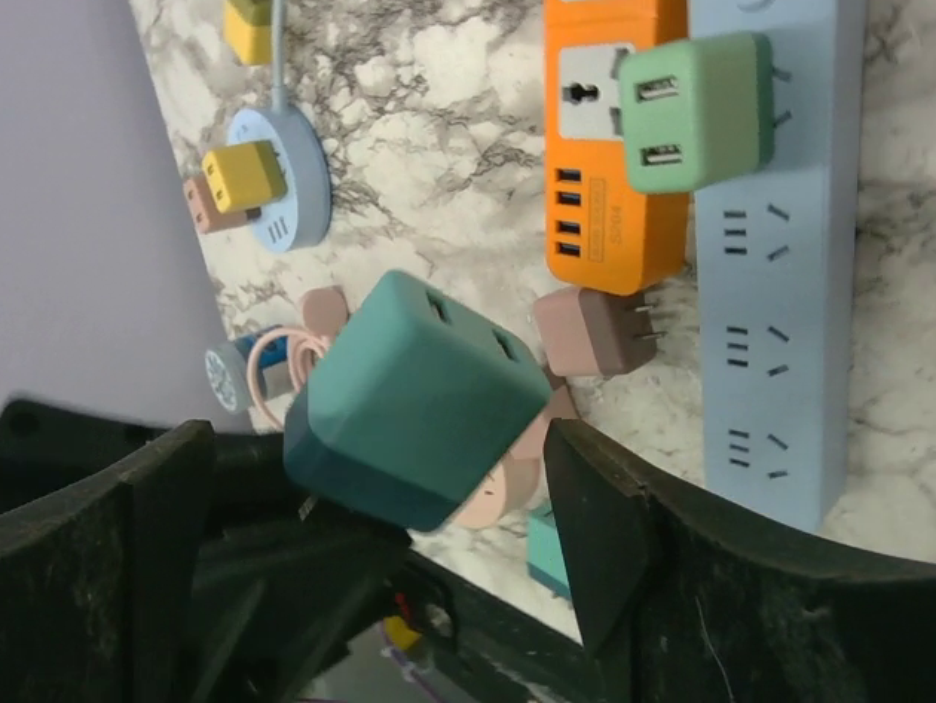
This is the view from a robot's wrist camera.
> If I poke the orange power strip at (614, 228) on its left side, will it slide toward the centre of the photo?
No
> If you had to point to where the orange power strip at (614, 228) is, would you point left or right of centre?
Right
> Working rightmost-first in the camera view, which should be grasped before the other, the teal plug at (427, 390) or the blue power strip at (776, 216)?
The blue power strip
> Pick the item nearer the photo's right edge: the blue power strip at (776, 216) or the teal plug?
The blue power strip
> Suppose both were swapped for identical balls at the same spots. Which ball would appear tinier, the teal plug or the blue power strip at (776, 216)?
The blue power strip
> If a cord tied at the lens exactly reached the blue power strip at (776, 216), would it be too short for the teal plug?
No
